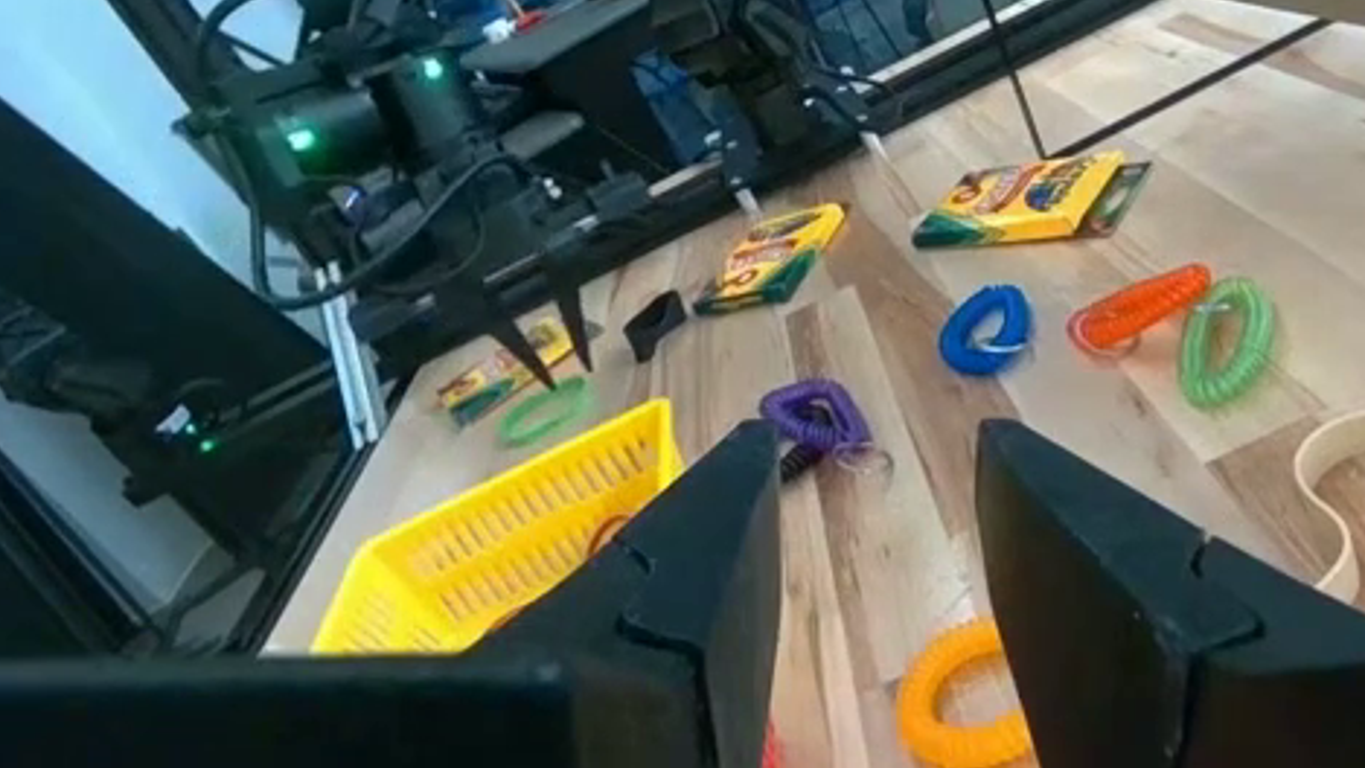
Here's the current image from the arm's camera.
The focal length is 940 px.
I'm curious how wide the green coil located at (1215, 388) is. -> 31 millimeters
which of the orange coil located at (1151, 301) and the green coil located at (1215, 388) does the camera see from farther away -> the orange coil
